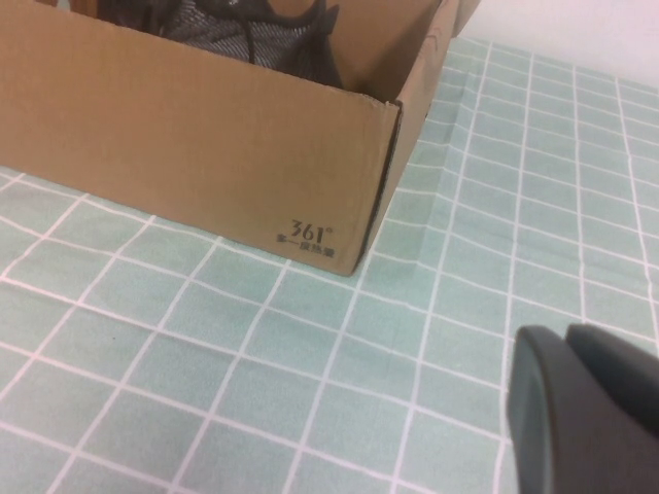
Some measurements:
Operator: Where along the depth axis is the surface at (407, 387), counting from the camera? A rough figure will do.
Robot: approximately 35 cm
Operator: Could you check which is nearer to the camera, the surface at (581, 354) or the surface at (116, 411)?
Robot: the surface at (581, 354)
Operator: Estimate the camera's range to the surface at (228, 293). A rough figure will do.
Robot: approximately 38 cm
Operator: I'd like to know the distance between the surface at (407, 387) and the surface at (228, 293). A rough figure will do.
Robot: approximately 12 cm
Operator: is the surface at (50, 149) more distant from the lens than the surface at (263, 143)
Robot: yep
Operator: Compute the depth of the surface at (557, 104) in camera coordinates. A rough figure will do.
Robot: approximately 63 cm
